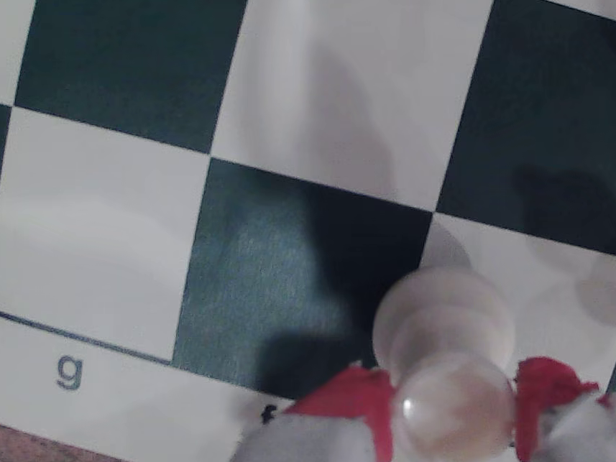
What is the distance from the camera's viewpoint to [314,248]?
0.462 feet

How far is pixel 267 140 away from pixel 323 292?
2.6 centimetres

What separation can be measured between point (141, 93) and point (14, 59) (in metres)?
0.02

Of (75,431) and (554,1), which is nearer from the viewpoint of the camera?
(554,1)

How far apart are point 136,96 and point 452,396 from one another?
0.07m

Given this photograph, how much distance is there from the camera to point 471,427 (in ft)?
0.36

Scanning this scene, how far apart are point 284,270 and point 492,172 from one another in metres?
0.04

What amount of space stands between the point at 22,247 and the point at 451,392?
0.259 feet

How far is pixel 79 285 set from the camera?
14.6 centimetres

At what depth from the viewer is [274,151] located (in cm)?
13.8

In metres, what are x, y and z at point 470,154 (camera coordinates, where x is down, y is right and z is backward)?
(-0.012, 0.025, -0.135)

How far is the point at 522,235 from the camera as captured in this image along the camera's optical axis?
0.451 ft

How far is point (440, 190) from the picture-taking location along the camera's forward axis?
137 mm

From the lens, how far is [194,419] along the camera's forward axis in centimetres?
15.0

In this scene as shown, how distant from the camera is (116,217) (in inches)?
5.63

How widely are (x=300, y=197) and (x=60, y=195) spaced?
0.135ft

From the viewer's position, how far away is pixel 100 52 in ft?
0.45

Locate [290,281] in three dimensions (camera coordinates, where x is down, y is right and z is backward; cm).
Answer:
(0.8, -0.3, -14.2)

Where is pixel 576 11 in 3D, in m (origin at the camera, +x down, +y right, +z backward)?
(-0.034, 0.041, -0.129)

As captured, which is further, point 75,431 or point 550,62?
point 75,431
